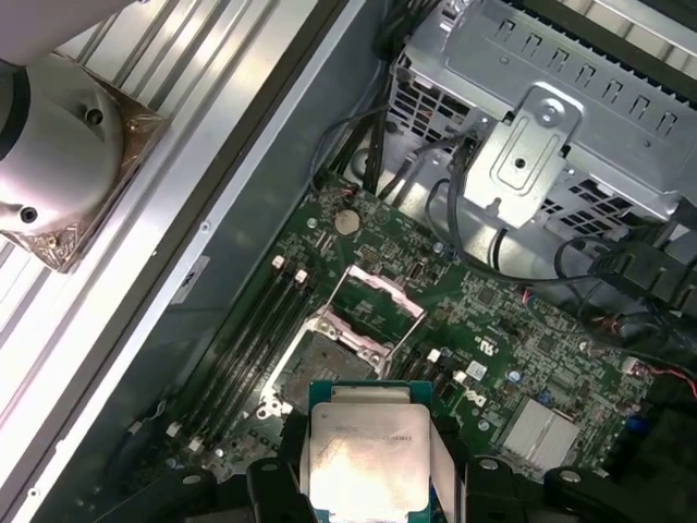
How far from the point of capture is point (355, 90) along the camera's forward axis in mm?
315

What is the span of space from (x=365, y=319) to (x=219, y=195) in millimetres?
175

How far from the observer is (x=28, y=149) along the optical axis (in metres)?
0.287

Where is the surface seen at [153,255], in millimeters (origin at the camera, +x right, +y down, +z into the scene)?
(-86, -5, 192)

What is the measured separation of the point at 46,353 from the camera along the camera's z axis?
364 mm

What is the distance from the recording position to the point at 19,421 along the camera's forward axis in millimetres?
360

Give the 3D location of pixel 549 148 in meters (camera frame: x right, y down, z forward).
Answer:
(0.124, -0.072, 0.261)

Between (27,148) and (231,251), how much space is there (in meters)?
0.162

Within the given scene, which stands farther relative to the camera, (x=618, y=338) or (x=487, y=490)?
(x=618, y=338)

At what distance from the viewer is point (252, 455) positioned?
1.079 feet

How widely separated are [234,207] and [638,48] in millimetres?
264

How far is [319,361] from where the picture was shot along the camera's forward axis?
1.088 feet

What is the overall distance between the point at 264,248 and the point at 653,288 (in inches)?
10.32

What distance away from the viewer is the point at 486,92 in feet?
0.872

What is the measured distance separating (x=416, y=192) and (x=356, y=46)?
0.438 feet

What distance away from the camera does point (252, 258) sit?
0.320 metres

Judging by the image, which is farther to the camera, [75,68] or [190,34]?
[190,34]

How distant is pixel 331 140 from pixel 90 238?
22.4 centimetres

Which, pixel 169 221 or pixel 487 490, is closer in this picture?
pixel 487 490

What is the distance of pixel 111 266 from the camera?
0.368 metres

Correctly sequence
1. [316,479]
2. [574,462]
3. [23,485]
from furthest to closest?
[574,462]
[23,485]
[316,479]

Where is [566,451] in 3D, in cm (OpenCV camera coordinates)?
(16.4, 13.8, 31.8)

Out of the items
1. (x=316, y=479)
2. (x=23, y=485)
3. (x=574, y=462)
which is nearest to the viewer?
(x=316, y=479)
